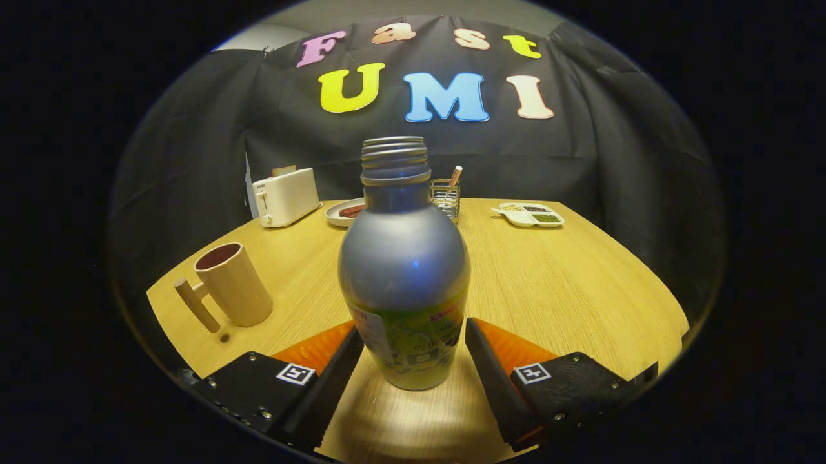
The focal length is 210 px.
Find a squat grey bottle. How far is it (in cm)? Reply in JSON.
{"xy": [402, 258], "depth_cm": 7.5}
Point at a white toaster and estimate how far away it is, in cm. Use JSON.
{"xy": [285, 192], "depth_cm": 52.3}
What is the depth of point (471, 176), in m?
0.719
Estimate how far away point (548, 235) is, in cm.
36.0
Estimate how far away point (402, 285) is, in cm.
7.5
